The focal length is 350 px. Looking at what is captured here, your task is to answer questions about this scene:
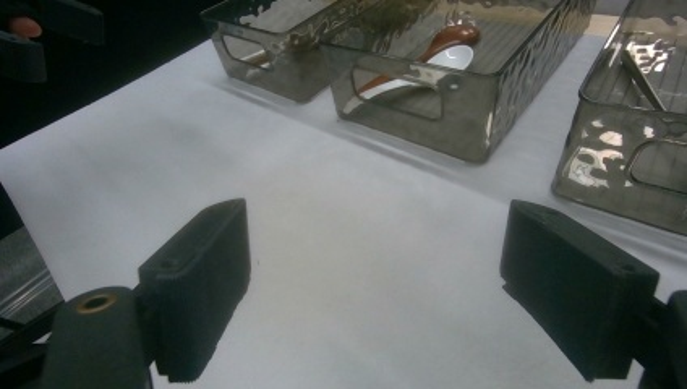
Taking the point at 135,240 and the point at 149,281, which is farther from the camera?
the point at 135,240

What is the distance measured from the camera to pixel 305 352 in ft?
0.65

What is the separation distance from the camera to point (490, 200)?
0.25 m

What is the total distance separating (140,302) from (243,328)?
16.6 centimetres

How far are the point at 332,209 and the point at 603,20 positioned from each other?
368 millimetres

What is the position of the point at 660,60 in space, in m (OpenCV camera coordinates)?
(0.285, -0.121, 0.315)

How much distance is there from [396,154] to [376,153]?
0.02 meters

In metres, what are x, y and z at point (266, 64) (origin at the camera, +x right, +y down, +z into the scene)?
(-0.085, -0.145, 0.390)

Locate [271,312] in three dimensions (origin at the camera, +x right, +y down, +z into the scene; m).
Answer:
(-0.045, 0.073, 0.219)

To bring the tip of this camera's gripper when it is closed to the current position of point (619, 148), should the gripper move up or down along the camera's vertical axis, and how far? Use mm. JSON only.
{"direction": "up", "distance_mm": 32}

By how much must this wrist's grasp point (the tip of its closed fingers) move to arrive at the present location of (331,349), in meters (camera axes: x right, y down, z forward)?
(-0.015, 0.080, 0.085)

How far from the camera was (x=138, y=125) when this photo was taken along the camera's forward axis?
40.6 cm

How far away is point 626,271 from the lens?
61 millimetres

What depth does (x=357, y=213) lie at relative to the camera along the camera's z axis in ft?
0.85

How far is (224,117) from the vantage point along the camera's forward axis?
38.4 centimetres

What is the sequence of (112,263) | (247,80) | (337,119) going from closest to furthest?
(112,263) < (337,119) < (247,80)

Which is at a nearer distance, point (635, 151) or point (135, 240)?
point (635, 151)

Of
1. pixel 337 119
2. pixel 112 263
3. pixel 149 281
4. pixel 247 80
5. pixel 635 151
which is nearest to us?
pixel 149 281

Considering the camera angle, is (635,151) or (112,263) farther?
(112,263)

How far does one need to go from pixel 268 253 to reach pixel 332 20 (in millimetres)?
242

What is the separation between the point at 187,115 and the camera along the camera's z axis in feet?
1.32

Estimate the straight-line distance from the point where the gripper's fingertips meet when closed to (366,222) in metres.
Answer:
0.14

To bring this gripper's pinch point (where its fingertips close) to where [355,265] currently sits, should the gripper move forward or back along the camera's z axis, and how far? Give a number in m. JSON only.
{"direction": "forward", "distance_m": 0.119}

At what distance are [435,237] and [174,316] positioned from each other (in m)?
0.19

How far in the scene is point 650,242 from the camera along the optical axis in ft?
0.67

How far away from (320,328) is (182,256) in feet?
0.51

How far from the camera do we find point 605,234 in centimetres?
21.3
